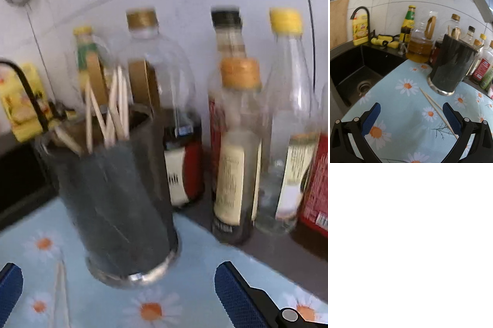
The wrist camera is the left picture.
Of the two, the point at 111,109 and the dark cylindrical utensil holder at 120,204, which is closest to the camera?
Should be the dark cylindrical utensil holder at 120,204.
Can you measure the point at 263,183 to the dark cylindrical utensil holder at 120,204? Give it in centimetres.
approx 15.6 centimetres
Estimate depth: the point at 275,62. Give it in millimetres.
It's 199 millimetres away.
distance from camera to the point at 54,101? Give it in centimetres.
The depth is 76.7 centimetres.
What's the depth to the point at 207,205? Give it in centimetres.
The camera is 33.2 centimetres from the point at 207,205.
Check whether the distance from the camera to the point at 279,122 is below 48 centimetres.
Yes.
